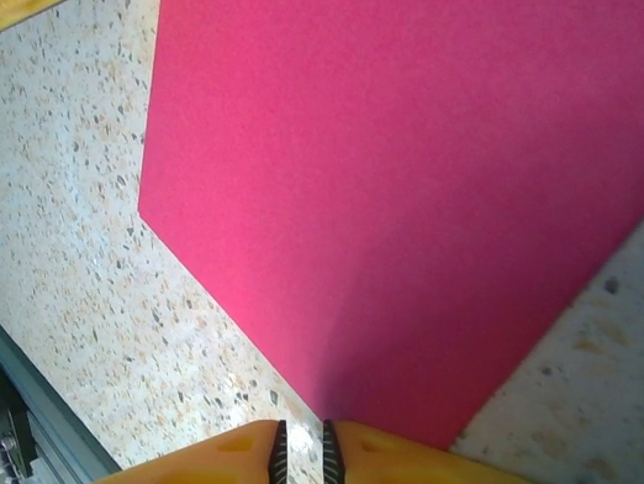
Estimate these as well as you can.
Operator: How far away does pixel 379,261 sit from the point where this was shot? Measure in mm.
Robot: 77 millimeters
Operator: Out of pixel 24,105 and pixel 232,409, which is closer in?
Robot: Pixel 232,409
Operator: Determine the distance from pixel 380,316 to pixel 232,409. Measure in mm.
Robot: 60 millimeters
